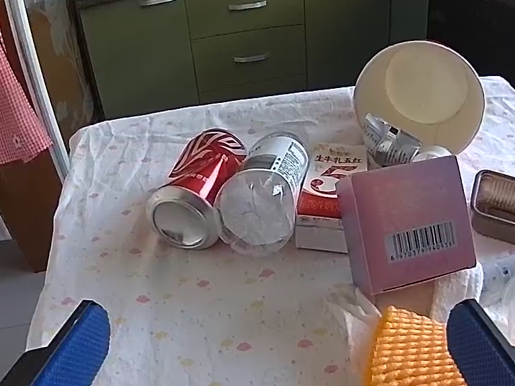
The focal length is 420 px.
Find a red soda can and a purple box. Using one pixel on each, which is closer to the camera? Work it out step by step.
Red soda can: at (183, 215), depth ≈ 31.9 cm
Purple box: at (404, 215), depth ≈ 25.3 cm
Comparison: 25.3 < 31.9
Closer to the camera: purple box
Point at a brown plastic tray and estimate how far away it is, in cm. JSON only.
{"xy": [505, 206], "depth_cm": 33.9}
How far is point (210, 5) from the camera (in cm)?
145.2
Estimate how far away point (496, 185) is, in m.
0.352
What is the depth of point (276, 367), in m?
0.254
